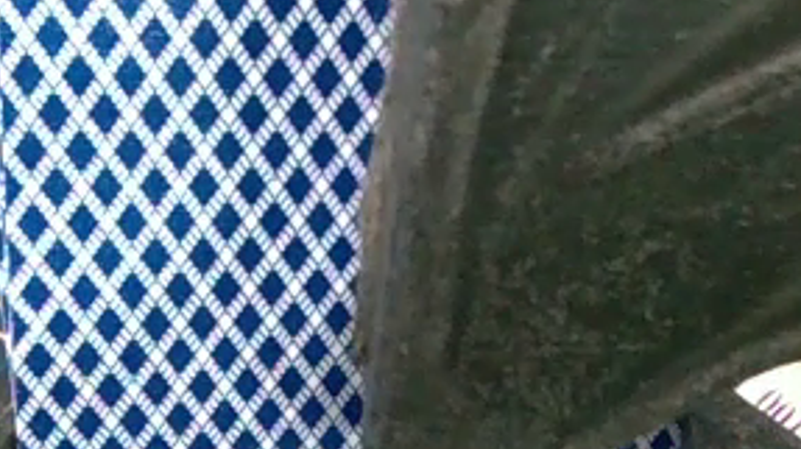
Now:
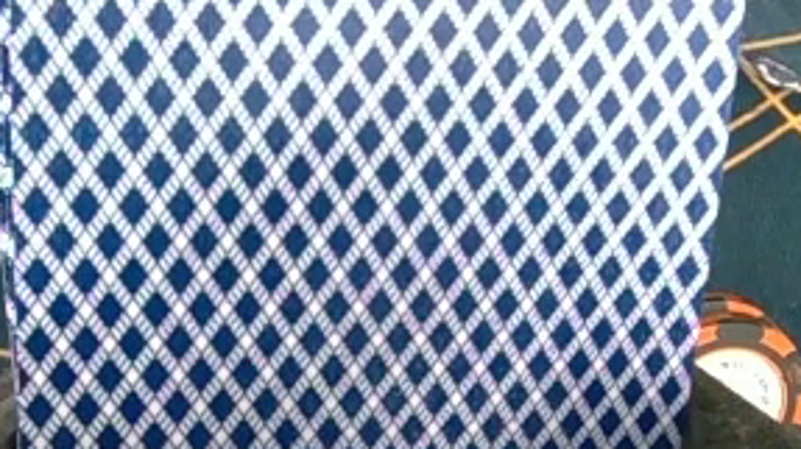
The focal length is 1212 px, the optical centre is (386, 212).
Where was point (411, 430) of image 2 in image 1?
hidden
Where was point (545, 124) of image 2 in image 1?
hidden
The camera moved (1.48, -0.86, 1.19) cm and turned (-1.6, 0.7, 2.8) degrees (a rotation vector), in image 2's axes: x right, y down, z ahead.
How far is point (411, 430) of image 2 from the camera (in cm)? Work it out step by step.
Match in image 1: hidden, so can't triangulate
Estimated depth ≈ 11.2 cm
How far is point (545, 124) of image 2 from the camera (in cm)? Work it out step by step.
Match in image 1: hidden, so can't triangulate
Estimated depth ≈ 10.4 cm
